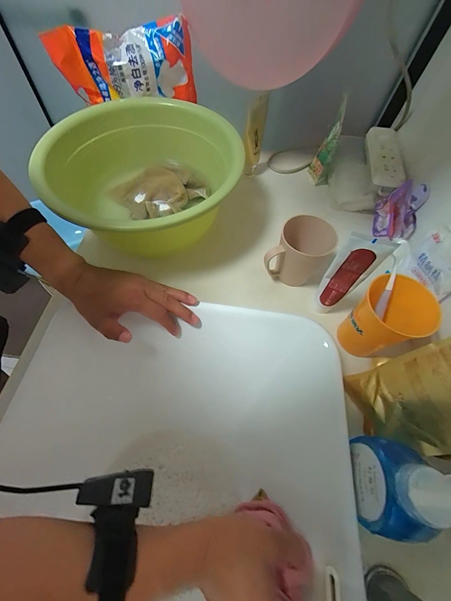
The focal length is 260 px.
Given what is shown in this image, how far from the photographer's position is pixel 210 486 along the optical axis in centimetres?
37.1

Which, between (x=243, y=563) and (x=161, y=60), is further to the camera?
(x=161, y=60)

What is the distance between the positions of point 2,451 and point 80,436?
0.090m

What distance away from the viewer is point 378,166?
50.0cm

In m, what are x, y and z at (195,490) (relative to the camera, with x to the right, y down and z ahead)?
(-0.042, 0.256, 0.370)

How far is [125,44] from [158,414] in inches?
25.25

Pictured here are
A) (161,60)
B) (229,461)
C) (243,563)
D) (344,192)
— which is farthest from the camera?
(344,192)

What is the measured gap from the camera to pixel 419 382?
1.017 ft

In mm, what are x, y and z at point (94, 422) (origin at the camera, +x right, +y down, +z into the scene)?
(-198, 182, 401)

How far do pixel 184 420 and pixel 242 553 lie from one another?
0.583ft

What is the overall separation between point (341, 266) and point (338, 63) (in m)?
0.434

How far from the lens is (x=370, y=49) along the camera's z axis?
1.428ft

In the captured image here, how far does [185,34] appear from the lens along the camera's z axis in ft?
1.527

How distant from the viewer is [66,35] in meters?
0.427

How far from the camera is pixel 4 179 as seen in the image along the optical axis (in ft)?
0.987

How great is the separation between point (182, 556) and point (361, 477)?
195 mm

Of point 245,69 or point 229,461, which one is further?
point 245,69

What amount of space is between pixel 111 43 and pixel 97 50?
0.029 m

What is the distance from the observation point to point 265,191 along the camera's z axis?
614mm

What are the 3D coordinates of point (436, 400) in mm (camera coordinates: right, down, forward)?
(224, 105, 294)

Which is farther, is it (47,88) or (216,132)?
(47,88)

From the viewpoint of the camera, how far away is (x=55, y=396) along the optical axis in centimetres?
39.9

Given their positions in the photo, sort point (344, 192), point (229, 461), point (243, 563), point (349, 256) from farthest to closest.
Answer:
point (344, 192) > point (229, 461) > point (349, 256) > point (243, 563)
